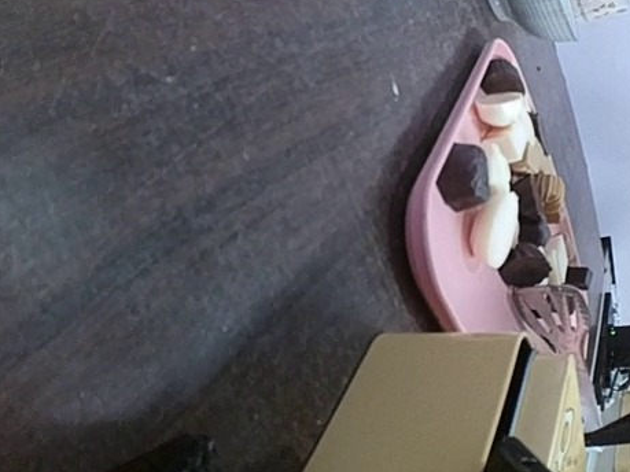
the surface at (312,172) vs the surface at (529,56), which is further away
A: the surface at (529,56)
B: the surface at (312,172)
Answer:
A
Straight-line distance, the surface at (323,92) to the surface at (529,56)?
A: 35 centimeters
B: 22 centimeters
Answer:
A
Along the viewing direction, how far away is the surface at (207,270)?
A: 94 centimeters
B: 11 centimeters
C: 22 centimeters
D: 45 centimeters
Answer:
B
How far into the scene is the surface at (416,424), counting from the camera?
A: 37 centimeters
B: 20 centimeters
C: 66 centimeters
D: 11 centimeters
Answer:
D
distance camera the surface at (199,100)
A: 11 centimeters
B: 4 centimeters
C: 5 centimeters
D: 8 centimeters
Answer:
A
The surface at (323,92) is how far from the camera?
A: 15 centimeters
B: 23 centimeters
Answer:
A
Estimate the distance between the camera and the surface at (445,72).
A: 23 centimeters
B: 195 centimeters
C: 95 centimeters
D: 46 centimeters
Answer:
A
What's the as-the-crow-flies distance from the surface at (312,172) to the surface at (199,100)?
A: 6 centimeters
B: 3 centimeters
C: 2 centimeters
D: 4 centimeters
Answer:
D
